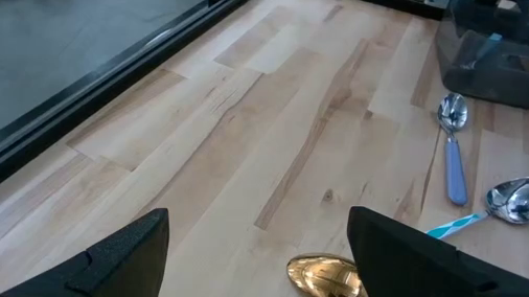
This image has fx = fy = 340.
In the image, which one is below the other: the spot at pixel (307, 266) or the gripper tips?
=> the spot at pixel (307, 266)
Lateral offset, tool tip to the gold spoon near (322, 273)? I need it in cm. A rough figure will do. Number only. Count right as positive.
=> 6
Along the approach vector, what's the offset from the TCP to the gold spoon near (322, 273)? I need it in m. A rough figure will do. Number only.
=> 0.13
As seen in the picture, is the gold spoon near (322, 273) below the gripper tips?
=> yes
